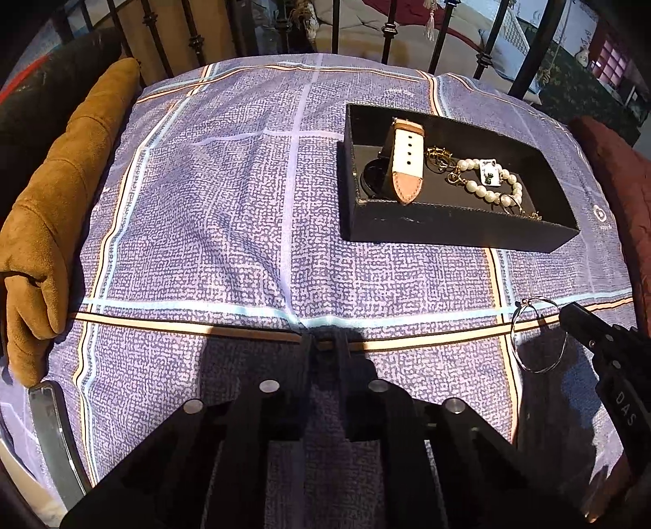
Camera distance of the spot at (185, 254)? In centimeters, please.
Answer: About 14.4 cm
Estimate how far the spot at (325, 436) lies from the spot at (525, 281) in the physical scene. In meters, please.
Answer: About 0.181 m
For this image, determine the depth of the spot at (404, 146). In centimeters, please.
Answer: About 11.5 cm
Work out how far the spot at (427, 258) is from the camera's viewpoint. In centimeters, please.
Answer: About 15.3 cm
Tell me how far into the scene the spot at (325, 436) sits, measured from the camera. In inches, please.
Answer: About 4.3 in
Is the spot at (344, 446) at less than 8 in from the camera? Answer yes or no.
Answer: Yes
